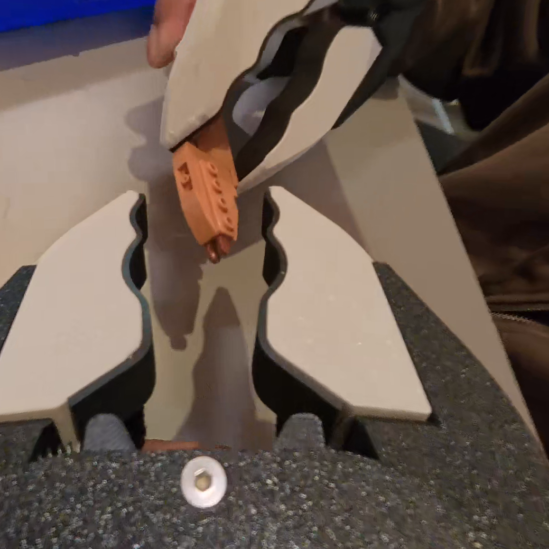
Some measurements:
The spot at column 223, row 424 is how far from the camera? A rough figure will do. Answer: 17 centimetres.
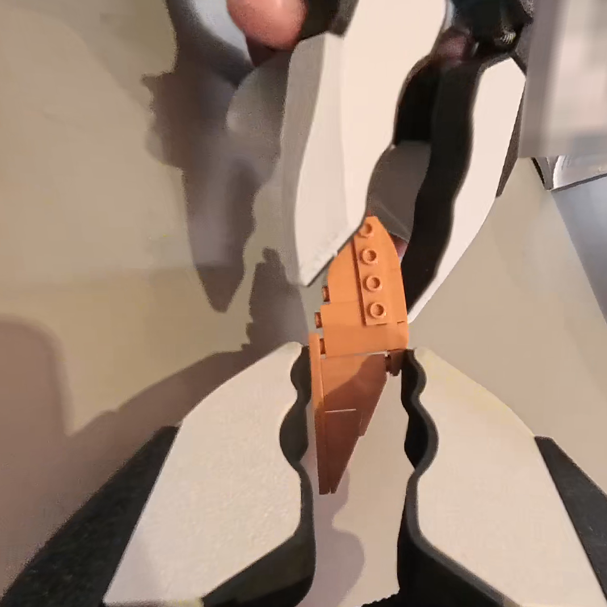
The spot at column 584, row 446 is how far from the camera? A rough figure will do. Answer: 25 centimetres.
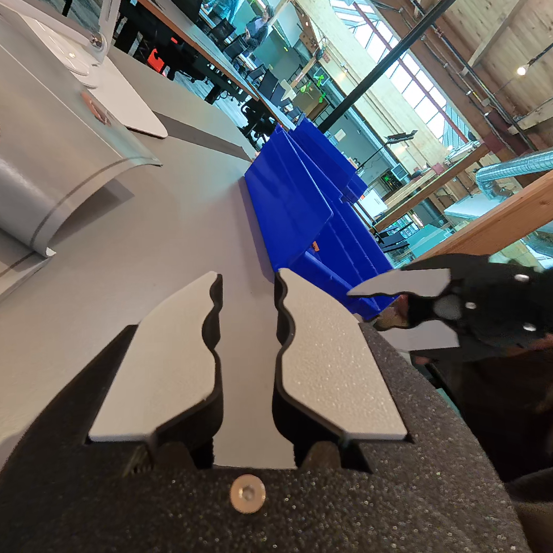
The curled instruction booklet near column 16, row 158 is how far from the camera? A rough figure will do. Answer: 11 centimetres.
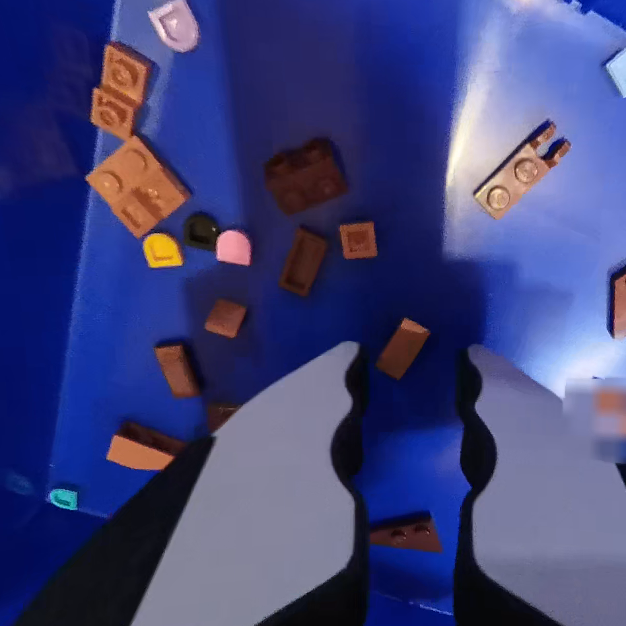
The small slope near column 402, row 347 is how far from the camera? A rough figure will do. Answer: 14 centimetres.
